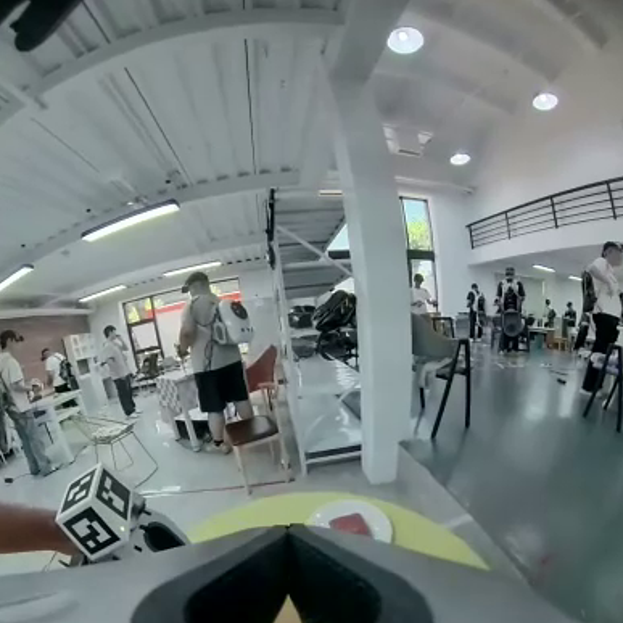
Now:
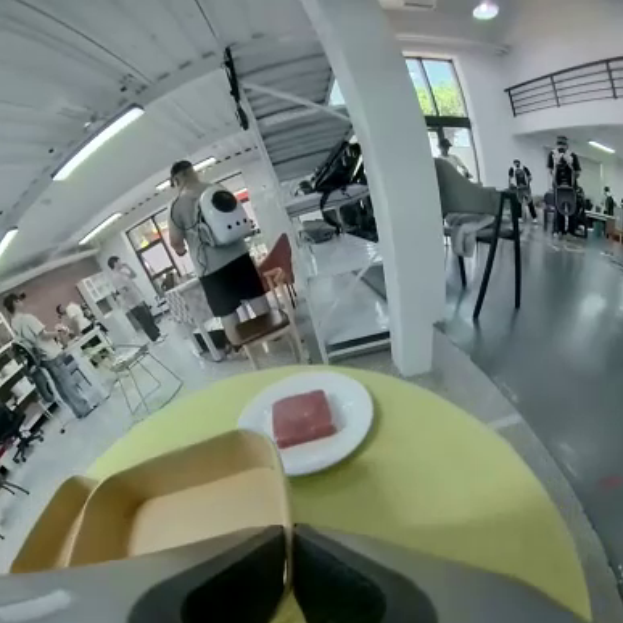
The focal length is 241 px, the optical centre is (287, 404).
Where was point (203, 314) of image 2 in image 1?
[190, 404]
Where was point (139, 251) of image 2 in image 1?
[130, 324]
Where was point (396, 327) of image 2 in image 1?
[368, 444]
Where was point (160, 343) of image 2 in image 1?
[134, 419]
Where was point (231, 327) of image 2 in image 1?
[218, 424]
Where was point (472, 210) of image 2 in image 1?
[435, 354]
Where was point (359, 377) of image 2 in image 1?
[374, 503]
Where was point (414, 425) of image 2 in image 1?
[411, 533]
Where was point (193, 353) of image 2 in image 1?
[171, 437]
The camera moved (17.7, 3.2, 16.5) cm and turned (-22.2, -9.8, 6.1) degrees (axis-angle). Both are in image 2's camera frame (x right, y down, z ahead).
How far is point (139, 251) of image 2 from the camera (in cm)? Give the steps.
Same point in image 1: (130, 324)
Lens distortion: too large to triangulate
Depth ≈ 429.9 cm
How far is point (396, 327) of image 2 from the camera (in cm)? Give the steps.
Same point in image 1: (368, 444)
Lens distortion: too large to triangulate
Depth ≈ 121.4 cm
